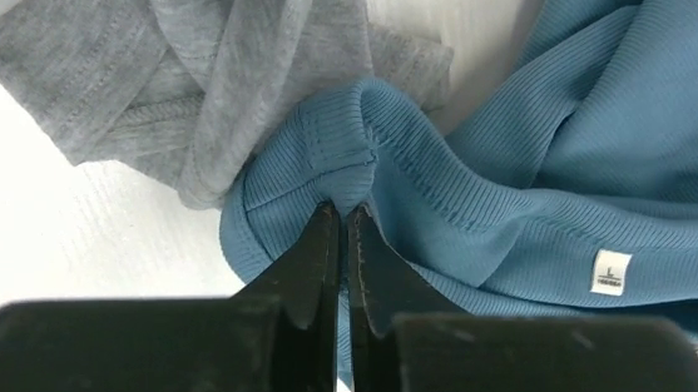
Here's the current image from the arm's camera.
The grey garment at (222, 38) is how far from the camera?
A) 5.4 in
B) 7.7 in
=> A
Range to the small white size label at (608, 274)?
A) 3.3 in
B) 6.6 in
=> B
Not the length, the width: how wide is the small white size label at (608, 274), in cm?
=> 1.2 cm
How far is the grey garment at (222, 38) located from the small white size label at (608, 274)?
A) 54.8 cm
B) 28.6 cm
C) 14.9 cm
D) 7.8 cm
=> C
